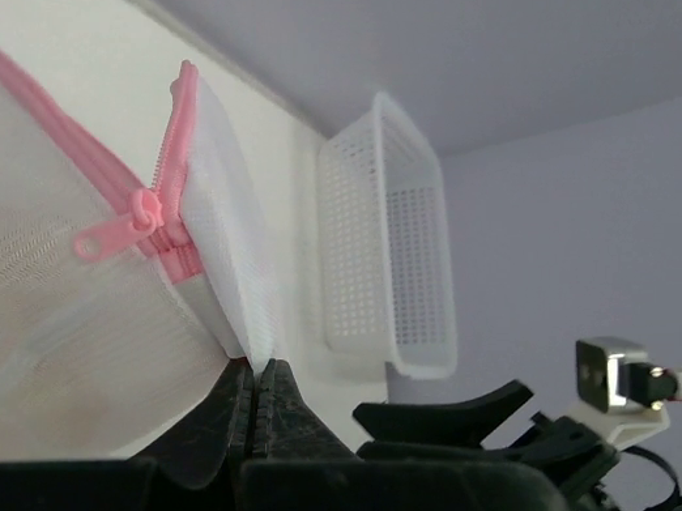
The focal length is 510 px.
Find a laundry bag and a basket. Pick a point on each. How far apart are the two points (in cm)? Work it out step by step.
Laundry bag: pixel (55, 303), depth ≈ 20.1 cm
Basket: pixel (388, 297), depth ≈ 57.7 cm
Difference in the image plane ≈ 21.1 cm
Depth difference = 57.7 - 20.1 = 37.6 cm
Distance = √(difference in the image plane² + depth difference²) = √(21.1² + 37.6²) = 43.1 cm
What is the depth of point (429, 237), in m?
0.80
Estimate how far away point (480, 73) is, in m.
0.59
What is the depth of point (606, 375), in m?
0.30
